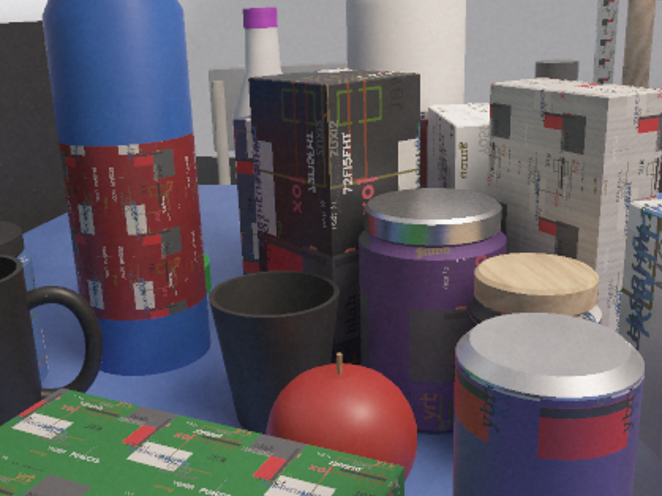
Estimate the distance that separates the jar at (422, 289) and the cup at (272, 340).
about 3.3 in
Find which of pixel (154, 150) and pixel (245, 329) lies farther from the camera.
pixel (154, 150)
What's the distance to the cup at (272, 340) from the camera position?
about 16.1 in
Check whether the distance from the camera to the jar at (422, 289) exceeds 40 in. Yes or no?
no
Tell me whether pixel (408, 171) is closer to the camera than pixel (348, 405). Yes or no?
no
I'm wondering how far pixel (300, 217) is from pixel (245, 329).
about 3.5 in
